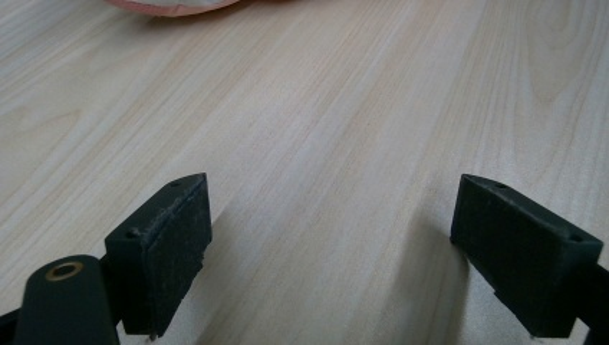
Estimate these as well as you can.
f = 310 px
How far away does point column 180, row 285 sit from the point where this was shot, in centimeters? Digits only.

7.1

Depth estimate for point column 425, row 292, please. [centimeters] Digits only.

9.7

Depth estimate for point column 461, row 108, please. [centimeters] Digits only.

13.1

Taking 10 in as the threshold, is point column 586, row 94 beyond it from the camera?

No.

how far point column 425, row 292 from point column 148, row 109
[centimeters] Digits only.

12.5

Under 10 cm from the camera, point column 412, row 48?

No.

